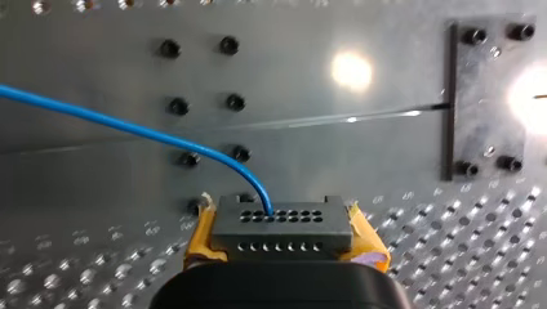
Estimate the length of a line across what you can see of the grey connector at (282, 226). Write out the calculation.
Actual span ≈ 4.1 cm
Edges: (213, 226), (350, 226)
Span in pixels = 350 - 213 = 137 px
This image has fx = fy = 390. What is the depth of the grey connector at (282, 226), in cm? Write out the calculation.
Depth = focal length * actual span / span in pixels = 390 * 4.1 / 137 = 11.7 cm
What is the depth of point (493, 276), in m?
0.278
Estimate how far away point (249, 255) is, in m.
0.116
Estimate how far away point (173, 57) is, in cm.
20.4
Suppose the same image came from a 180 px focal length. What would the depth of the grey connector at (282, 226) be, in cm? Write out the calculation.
Depth = focal length * actual span / span in pixels = 180 * 4.1 / 137 = 5.4 cm
